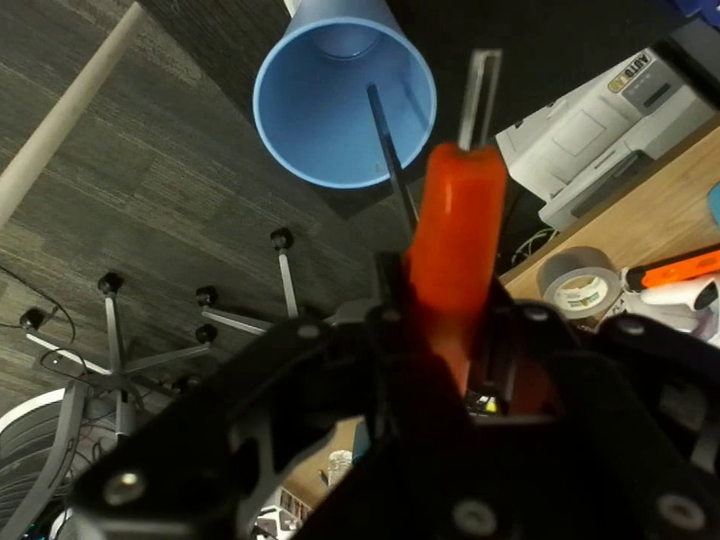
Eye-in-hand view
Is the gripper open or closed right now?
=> Closed around an orange object
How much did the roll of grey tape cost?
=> I can't tell its price from a photo.
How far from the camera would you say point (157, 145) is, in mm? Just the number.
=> 1341
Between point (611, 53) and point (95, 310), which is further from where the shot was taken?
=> point (95, 310)
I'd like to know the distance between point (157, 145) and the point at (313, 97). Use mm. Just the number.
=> 1142
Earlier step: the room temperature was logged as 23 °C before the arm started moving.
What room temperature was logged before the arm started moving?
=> 23 °C
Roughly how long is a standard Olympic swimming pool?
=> An Olympic swimming pool is 50 metres long.
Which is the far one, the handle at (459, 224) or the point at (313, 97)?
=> point at (313, 97)
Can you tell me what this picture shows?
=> A black gripper holds an orange-handled tool with a metal shaft near a blue bin, with a dark wood-look floor, chair bases and a cluttered wooden desktop around it.
